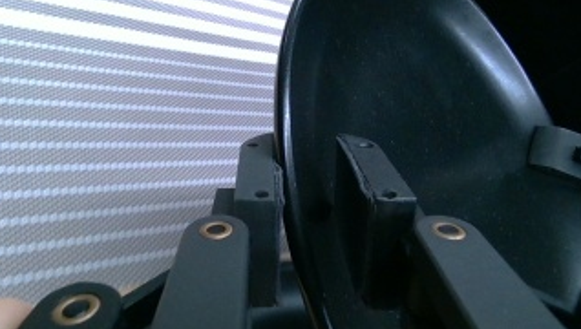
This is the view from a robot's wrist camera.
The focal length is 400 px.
How far back from the lens is the point at (192, 198)? Give it in centimeters. Digits only. 23.2
What's farther from the viewpoint: the point at (327, 68) or the point at (35, 137)? point at (35, 137)
Tell which is farther away: the point at (375, 183) or the point at (490, 35). point at (490, 35)
Report the depth value at the point at (523, 236). Give it in centimeters. Digits only. 19.5
